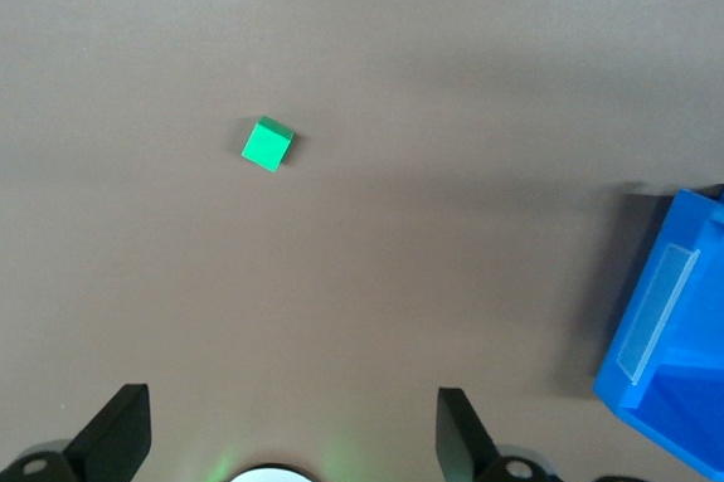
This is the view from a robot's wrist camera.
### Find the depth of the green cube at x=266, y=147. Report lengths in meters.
Close to 0.456 meters.

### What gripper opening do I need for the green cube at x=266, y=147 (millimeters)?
Somewhere near 36 millimeters.

